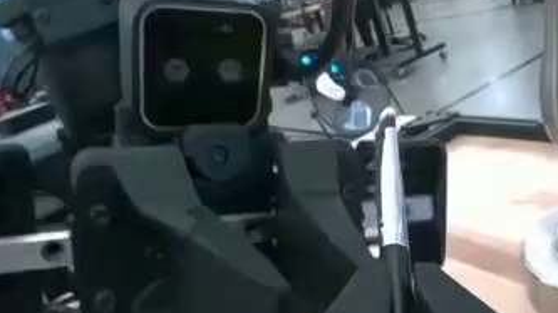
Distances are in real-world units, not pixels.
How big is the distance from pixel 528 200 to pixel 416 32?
4542mm

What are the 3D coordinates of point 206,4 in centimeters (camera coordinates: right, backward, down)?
(-2.4, -19.2, -5.1)

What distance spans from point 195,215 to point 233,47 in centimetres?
7.4

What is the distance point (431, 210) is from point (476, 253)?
257 millimetres

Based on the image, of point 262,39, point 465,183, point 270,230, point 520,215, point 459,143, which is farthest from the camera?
point 459,143

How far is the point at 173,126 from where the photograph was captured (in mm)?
200

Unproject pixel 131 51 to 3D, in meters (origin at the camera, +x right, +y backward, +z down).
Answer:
(-0.048, -0.191, -0.035)

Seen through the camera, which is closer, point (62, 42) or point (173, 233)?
point (173, 233)

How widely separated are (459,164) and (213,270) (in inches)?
20.78

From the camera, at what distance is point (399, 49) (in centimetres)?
482.0

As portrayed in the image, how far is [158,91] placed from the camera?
196 mm

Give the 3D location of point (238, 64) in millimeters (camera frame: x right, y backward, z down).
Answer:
(-14, -202, -33)

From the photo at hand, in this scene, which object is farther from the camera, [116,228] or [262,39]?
[262,39]

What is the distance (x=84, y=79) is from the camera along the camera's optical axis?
239mm

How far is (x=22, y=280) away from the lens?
170mm

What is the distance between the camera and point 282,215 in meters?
0.177

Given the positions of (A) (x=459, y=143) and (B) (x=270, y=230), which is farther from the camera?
(A) (x=459, y=143)

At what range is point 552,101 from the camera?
306 millimetres

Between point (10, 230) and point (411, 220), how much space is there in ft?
0.443

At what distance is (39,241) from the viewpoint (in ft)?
0.541

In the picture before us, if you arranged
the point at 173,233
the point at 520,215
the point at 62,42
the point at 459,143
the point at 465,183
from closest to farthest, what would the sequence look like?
1. the point at 173,233
2. the point at 62,42
3. the point at 520,215
4. the point at 465,183
5. the point at 459,143

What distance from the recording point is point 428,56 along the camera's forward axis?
4.821 meters

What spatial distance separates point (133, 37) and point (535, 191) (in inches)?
16.83
